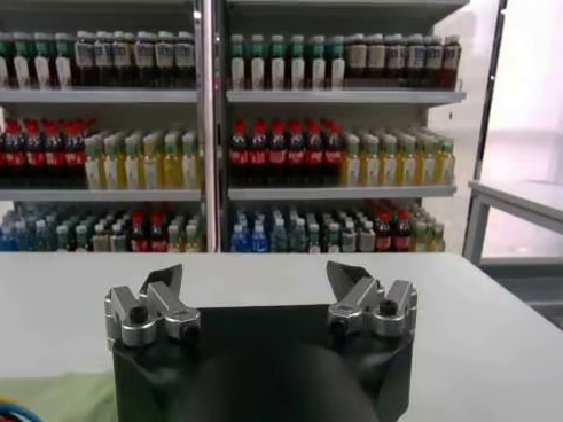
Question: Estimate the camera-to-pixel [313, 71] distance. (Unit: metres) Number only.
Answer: 1.39

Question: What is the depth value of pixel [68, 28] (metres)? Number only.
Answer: 1.54

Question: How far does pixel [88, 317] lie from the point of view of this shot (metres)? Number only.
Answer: 0.46

